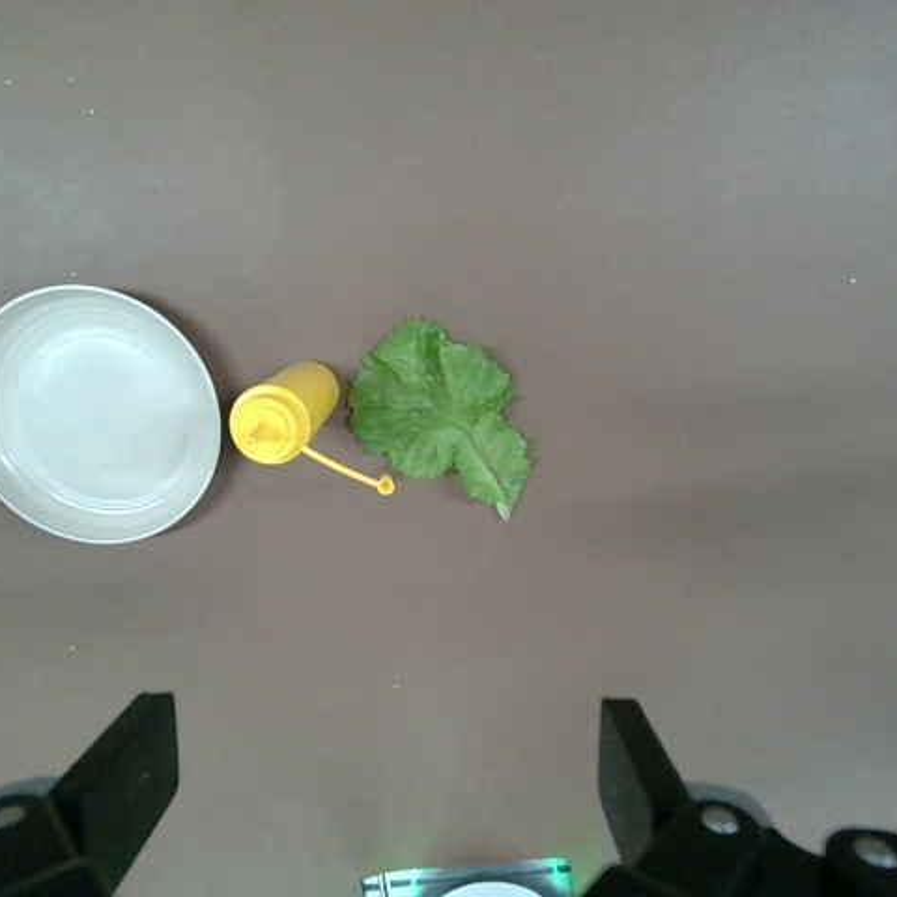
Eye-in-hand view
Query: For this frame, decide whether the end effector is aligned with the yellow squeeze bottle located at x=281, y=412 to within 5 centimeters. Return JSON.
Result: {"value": false}
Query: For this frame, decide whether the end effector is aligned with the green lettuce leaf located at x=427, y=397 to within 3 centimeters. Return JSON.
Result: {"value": false}
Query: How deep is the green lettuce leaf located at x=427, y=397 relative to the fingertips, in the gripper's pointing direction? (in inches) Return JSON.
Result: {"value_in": 15.4}
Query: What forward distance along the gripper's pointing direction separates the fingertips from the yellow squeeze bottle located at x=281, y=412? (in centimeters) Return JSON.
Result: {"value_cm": 25.6}
